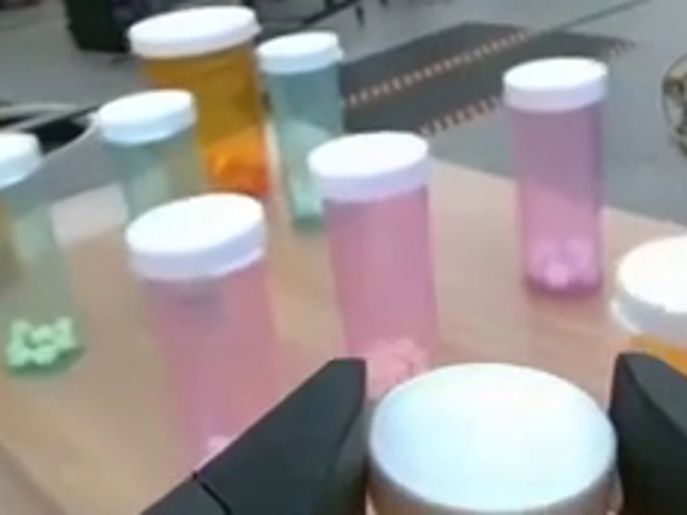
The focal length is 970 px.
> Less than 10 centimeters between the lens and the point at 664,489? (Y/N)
Y
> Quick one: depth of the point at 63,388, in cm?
Approx. 26.3 centimeters
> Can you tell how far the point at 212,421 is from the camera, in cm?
Approx. 20.9 centimeters
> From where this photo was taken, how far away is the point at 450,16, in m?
Approx. 4.736 meters
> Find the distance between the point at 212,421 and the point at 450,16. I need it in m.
Approx. 4.728 meters
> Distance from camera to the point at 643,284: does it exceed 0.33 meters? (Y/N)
N
